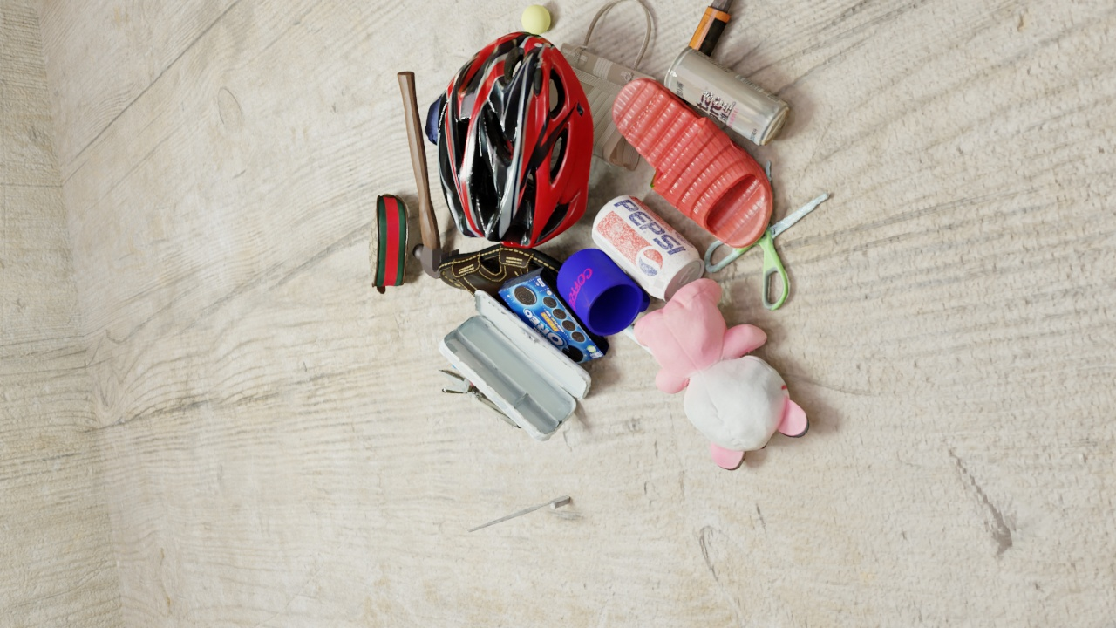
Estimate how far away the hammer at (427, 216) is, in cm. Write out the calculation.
Edge pixels: (398, 73), (434, 278)
True span parallel to the image plane ≈ 31.9 cm
Apparent span = √((434 − 398)² + (278 − 73)²) = 208 px
Focal length ≈ 800 px
Distance from the camera = focal length × true span / apparent span = 800 × 31.9 / 208 = 122.7 cm
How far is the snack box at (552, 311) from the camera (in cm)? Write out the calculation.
Edge pixels: (519, 276), (586, 362)
True span parallel to the image plane ≈ 14.7 cm
Apparent span = √((586 − 519)² + (362 − 276)²) = 109 px
Distance from the camera = focal length × true span / apparent span = 800 × 14.7 / 109 = 107.9 cm
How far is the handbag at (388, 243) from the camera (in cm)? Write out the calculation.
Edge pixels: (390, 194), (383, 292)
True span parallel to the image plane ≈ 16.6 cm
Apparent span = √((390 − 383)² + (292 − 194)²) = 98 px
Distance from the camera = focal length × true span / apparent span = 800 × 16.6 / 98 = 135.5 cm
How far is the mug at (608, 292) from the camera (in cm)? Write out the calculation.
Edge pixels: (565, 261), (631, 324)
True span parallel to the image plane ≈ 11.6 cm
Apparent span = √((631 − 565)² + (324 − 261)²) = 91 px
Distance from the camera = focal length × true span / apparent span = 800 × 11.6 / 91 = 102.0 cm
